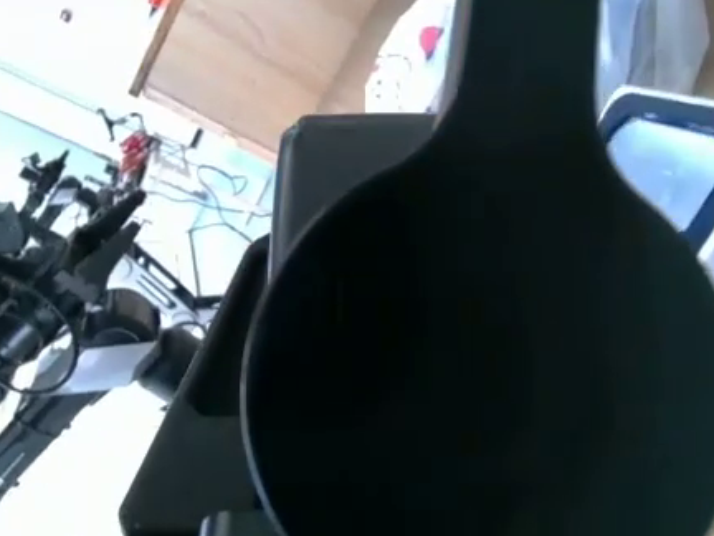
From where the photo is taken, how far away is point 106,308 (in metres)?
0.544

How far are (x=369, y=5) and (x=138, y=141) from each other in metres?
2.032

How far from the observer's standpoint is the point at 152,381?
22.83 inches

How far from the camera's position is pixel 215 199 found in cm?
287.9

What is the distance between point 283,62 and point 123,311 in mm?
454

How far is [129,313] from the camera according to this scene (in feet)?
1.834

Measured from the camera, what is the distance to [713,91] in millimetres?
315

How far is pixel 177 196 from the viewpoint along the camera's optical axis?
2.725 m

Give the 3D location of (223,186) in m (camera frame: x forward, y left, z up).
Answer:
(2.861, 0.719, 0.440)

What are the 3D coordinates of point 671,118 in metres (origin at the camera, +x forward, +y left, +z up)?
(0.255, -0.142, 0.068)

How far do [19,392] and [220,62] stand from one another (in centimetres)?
51.6

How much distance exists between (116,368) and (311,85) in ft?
1.686

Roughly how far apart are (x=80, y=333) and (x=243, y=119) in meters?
0.437

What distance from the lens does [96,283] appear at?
0.516 metres

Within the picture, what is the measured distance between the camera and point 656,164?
0.256 meters

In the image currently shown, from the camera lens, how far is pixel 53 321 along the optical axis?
51.9 centimetres

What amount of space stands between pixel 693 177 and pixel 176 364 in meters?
0.507

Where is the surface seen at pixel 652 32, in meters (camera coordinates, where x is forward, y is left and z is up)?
(0.315, -0.165, 0.132)
